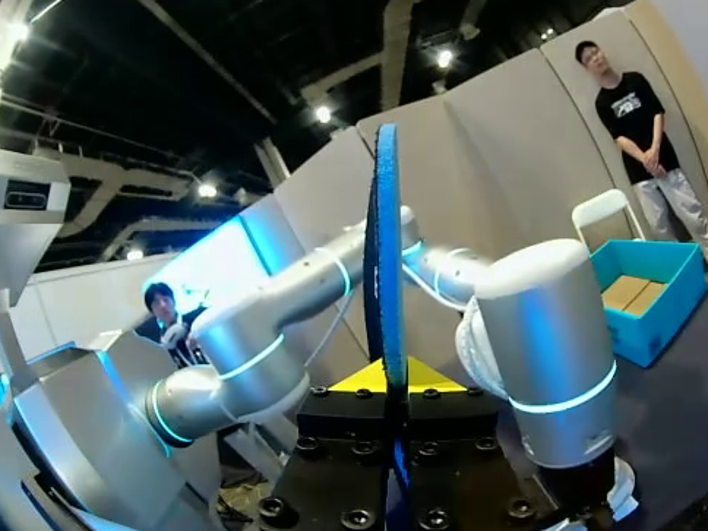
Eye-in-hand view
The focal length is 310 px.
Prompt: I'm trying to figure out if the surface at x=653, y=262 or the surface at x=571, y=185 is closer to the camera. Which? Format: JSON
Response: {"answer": "surface at x=653, y=262"}

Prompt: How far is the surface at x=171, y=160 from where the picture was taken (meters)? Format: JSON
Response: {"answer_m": 4.92}

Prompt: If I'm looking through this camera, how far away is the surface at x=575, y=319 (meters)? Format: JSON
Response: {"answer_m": 0.16}

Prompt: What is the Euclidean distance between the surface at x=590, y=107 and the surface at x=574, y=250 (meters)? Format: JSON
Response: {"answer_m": 2.11}

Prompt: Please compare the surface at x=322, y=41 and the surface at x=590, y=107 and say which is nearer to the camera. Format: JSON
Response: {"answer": "surface at x=590, y=107"}

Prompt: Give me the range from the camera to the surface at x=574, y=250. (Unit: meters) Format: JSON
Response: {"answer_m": 0.17}

